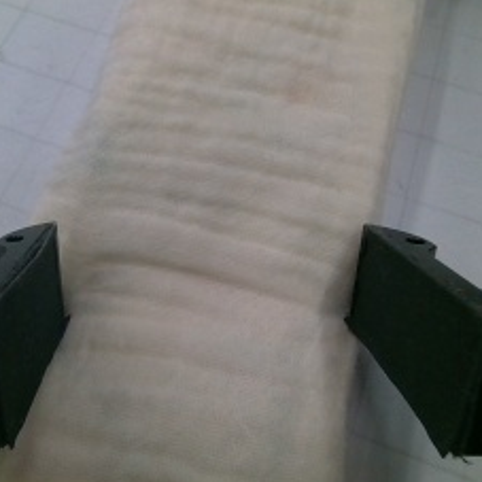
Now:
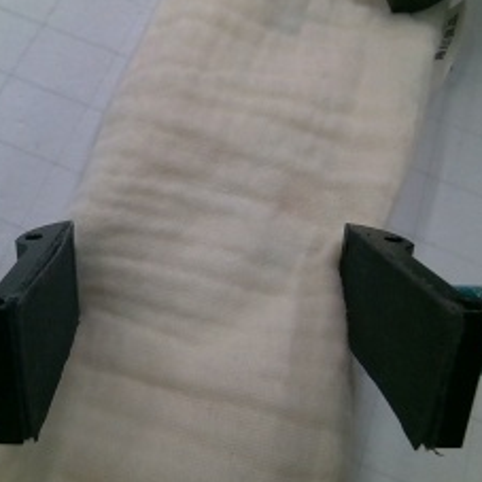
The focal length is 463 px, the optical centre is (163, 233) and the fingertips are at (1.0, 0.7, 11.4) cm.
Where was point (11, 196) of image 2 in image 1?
[26, 112]
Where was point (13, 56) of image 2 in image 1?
out of view
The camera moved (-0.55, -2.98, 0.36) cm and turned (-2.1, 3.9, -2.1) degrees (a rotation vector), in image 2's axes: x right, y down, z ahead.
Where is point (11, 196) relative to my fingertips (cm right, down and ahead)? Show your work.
Match in image 1: (26, 112)
Lens distortion: small
Without the rotation = (26, 112) rotated by (2.1, -3.9, 2.1) degrees = (-6, 85)
Disparity in y = 85 - 196 = -111 px
Pixels from centre = 85 - 233 = -148 px
Depth = (focal length · move down - pixels from centre · move ahead) / disparity = (463 · (-2.98) - (-148) · 0.36) / (-111) = (-1379.74 - (-53.28)) / (-111) = -1326.46 / (-111) = 12.0 cm
Right of the camera = (x - centre x) · depth / focal length = (11 - 163) · 12.0 / 463 = -3.9 cm
Down from the camera = (y - centre y) · depth / focal length = (196 - 233) · 12.0 / 463 = -1.0 cm
From the fingertips = (right, down, depth) - fingertips = (-3.9, -1.0, 12.0) - (1.0, 0.7, 11.4) = (-4.9, -1.7, 0.6) cm
Between the fingers? maybe
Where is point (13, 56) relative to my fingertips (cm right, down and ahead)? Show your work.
Match in image 1: out of view, so can't triangulate
Depth ≈ 13.3 cm
Right of the camera = (x - centre x) · depth / focal length = (13 - 163) · 13.3 / 463 = -4.3 cm
Down from the camera = (y - centre y) · depth / focal length = (56 - 233) · 13.3 / 463 = -5.1 cm
From the fingertips = (right, down, depth) - fingertips = (-4.3, -5.1, 13.3) - (1.0, 0.7, 11.4) = (-5.3, -5.8, 1.9) cm
Between the fingers? no
